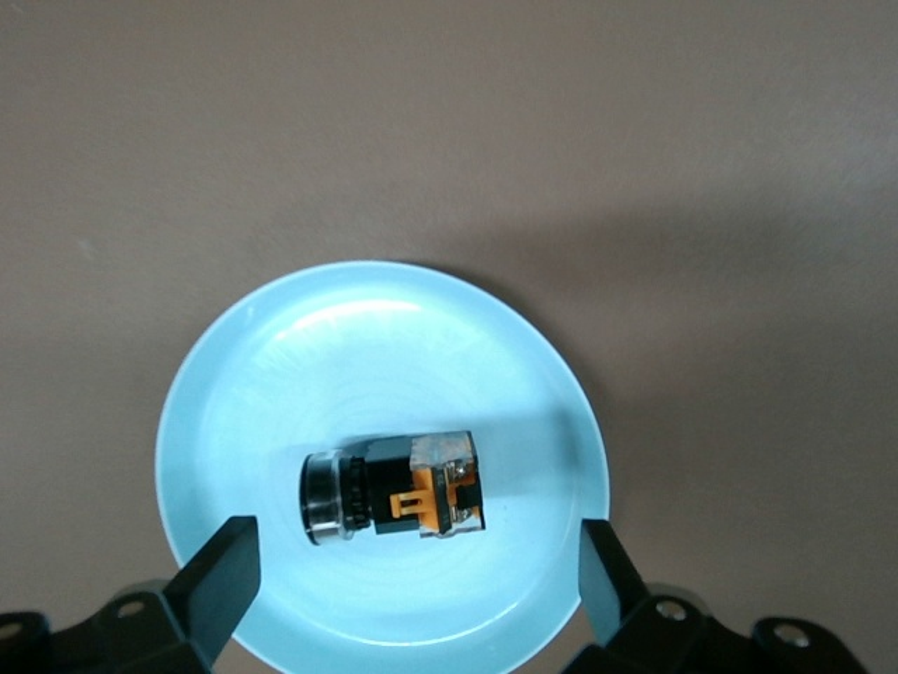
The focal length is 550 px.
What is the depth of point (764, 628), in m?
0.099
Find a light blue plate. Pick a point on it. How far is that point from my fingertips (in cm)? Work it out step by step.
Where the fingertips would meet: at (419, 548), depth ≈ 16.4 cm
Light blue plate: at (344, 351), depth ≈ 21.9 cm
Ahead = object depth - fingertip depth = 21.9 - 16.4 = 5.5 cm
Right of the fingertips ≈ -3.3 cm
Down from the fingertips ≈ -5.9 cm
Total distance = √(ahead² + right² + down²) = √(5.5² + (-3.3)² + (-5.9)²) = 8.7 cm
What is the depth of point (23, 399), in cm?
24.9
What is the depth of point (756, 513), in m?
0.222
